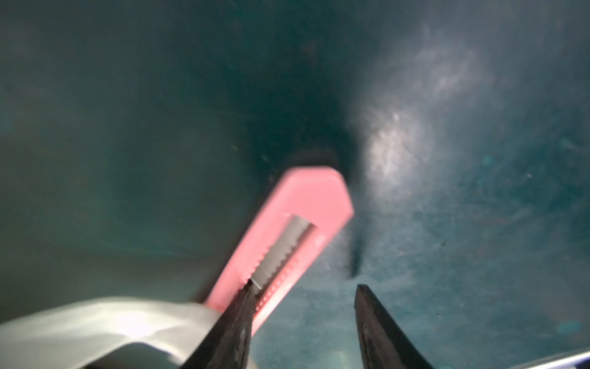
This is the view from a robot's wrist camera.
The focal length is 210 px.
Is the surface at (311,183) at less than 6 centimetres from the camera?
No
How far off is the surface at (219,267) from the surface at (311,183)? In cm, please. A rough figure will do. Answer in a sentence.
The distance is about 6 centimetres.
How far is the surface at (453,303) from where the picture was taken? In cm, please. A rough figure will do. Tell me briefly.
12 centimetres.
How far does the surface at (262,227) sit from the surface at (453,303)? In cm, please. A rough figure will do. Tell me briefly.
Approximately 12 centimetres.
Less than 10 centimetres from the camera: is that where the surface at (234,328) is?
Yes
